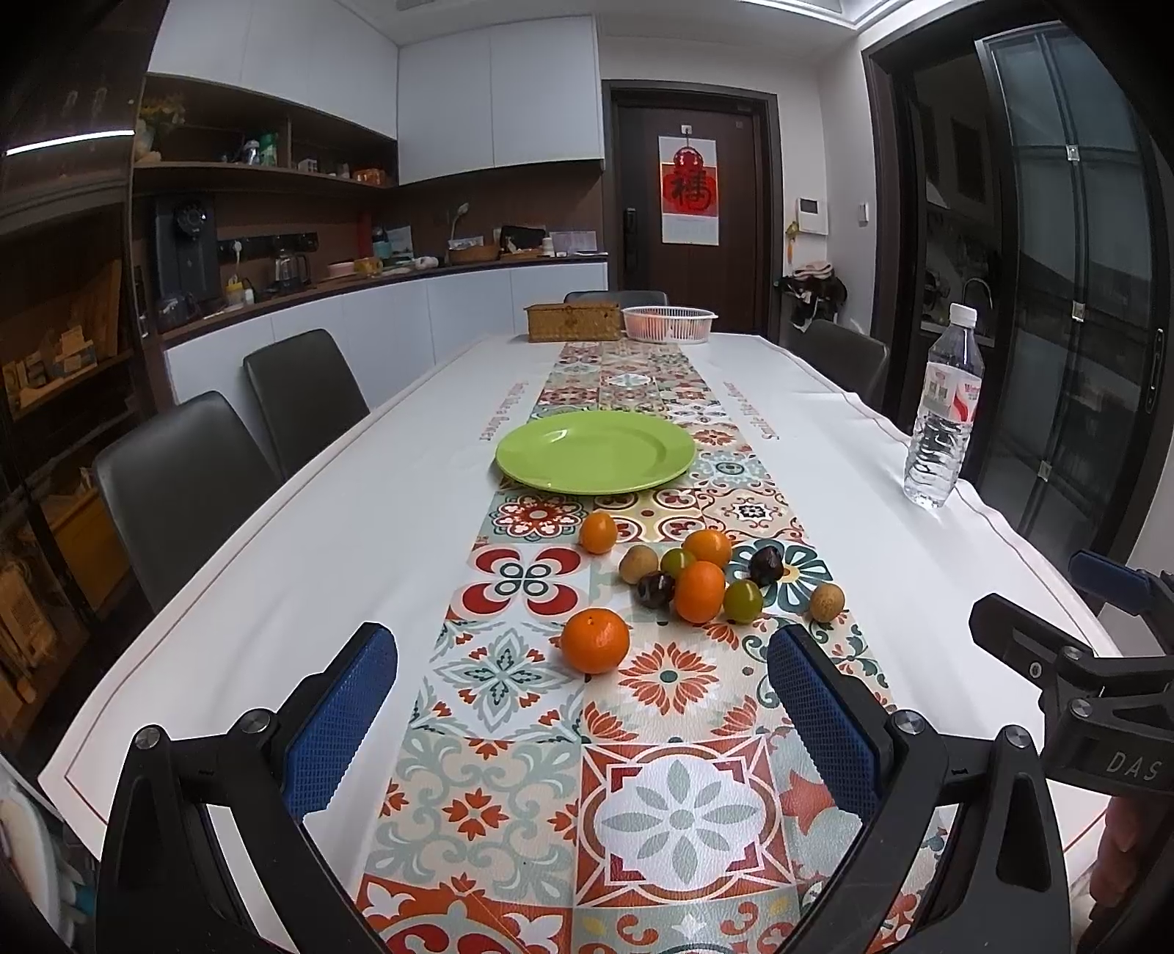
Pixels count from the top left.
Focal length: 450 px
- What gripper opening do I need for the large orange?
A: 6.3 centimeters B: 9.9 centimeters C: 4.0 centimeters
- C
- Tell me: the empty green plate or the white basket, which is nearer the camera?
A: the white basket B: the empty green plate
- B
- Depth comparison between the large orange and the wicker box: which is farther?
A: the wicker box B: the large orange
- A
